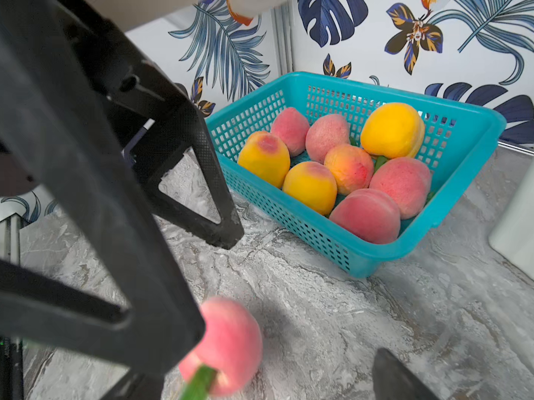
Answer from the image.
How much do the fingers need to go left or right to get in line with the peach at column 229, row 348 in cm? Roughly is fine. Leave out the unit. Use signs: + is right.

-3

Along the approach direction, how far must the gripper still advance to reach the peach at column 229, row 348 in cm? Roughly is fine. Leave out the unit.

7

